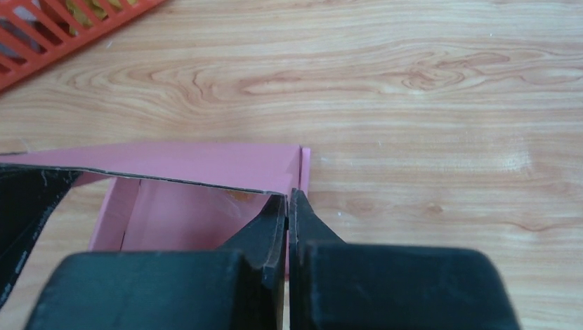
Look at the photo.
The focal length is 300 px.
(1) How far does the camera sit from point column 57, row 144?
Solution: About 24 cm.
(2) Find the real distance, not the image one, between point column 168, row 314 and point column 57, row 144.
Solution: About 28 cm.
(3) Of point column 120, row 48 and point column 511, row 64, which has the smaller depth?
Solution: Point column 511, row 64.
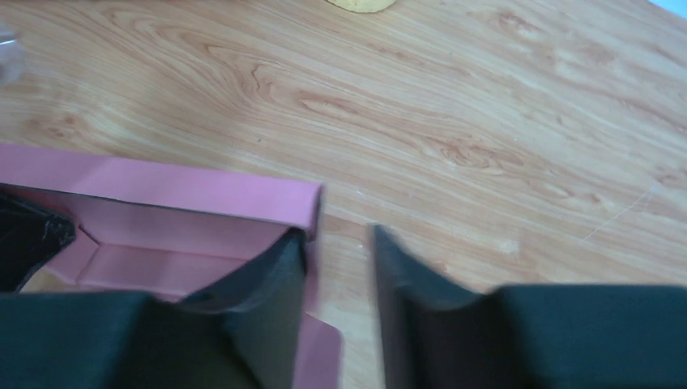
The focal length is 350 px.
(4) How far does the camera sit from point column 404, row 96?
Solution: About 31 cm.
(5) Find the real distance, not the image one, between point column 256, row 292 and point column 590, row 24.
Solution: About 52 cm.
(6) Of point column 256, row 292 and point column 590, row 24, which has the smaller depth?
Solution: Point column 256, row 292.
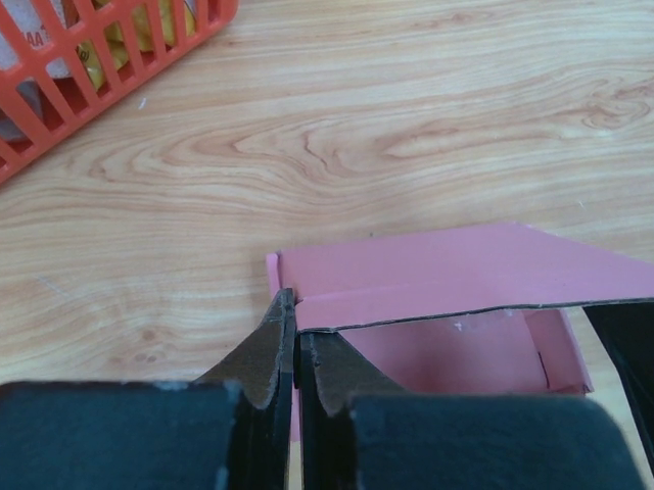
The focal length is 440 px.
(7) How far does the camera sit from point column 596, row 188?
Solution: About 26 cm.
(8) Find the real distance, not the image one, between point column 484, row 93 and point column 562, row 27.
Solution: About 8 cm.
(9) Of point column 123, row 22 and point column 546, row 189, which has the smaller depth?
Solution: Point column 123, row 22.
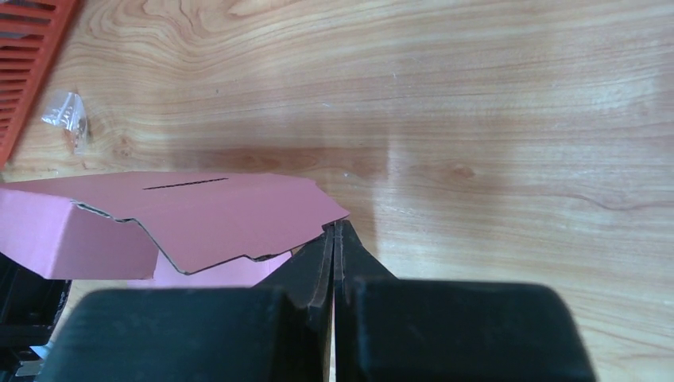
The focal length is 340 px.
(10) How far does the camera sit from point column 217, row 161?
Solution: About 24 cm.
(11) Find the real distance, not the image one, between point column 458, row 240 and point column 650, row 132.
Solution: About 9 cm.
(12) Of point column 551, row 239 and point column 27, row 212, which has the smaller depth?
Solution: Point column 27, row 212.
